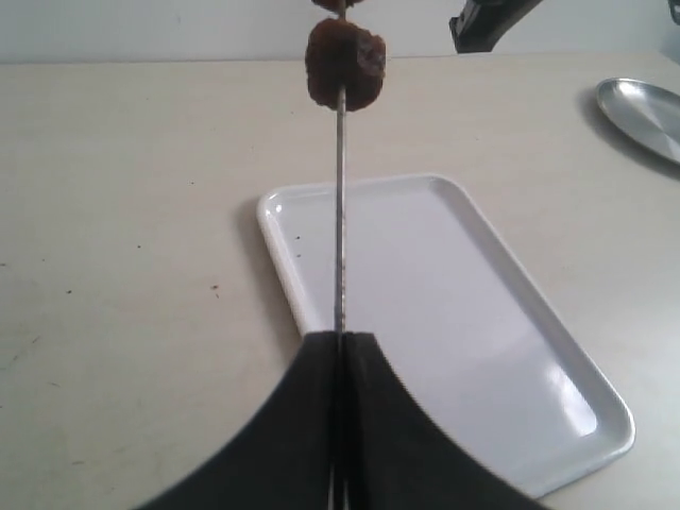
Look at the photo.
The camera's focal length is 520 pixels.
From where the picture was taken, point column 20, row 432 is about 26 cm away.
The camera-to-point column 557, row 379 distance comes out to 35 cm.
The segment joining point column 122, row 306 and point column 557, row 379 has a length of 28 cm.
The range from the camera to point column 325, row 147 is 48 cm.
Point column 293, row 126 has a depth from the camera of 49 cm.
